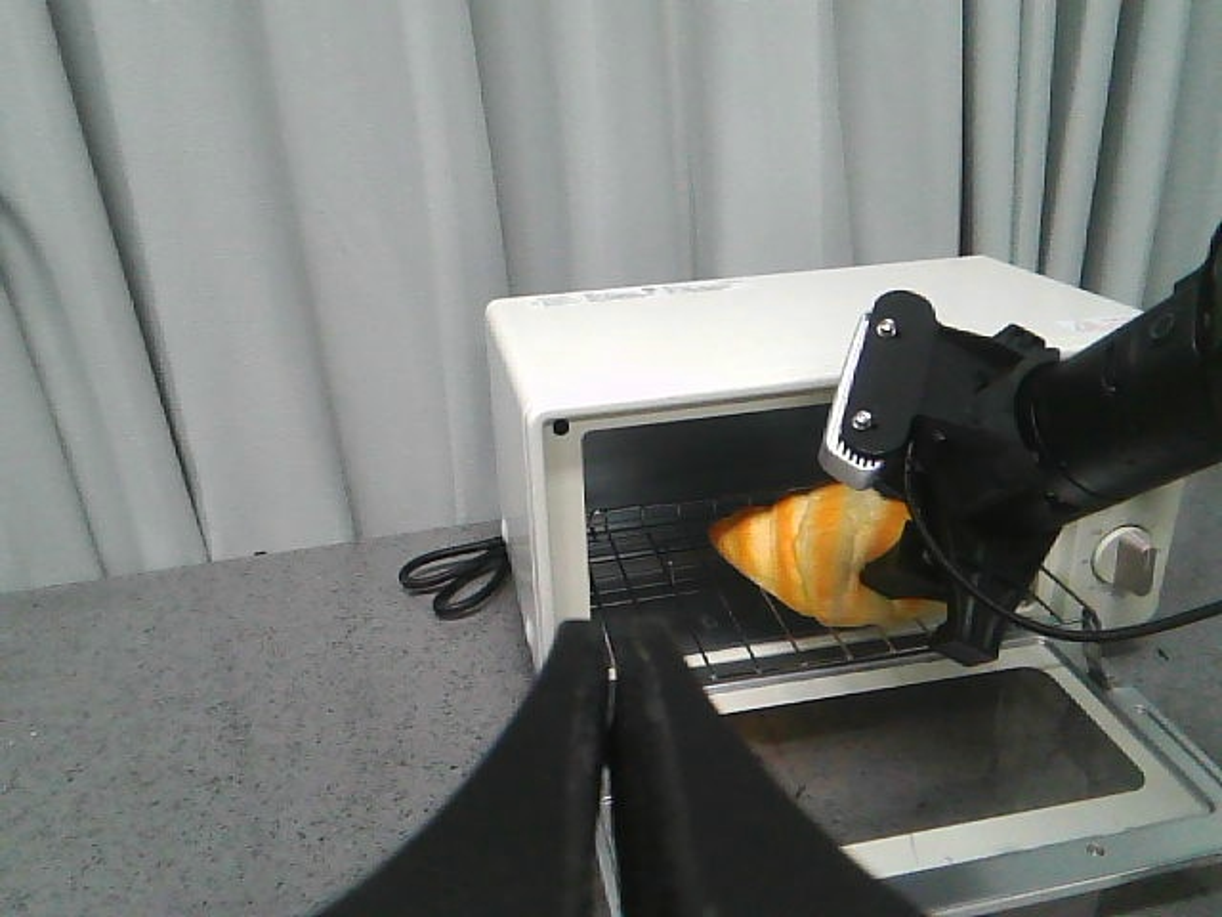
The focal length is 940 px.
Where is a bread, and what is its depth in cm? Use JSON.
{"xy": [804, 549], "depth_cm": 47.3}
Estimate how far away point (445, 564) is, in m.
0.67
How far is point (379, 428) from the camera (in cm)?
70.9
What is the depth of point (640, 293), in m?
0.59
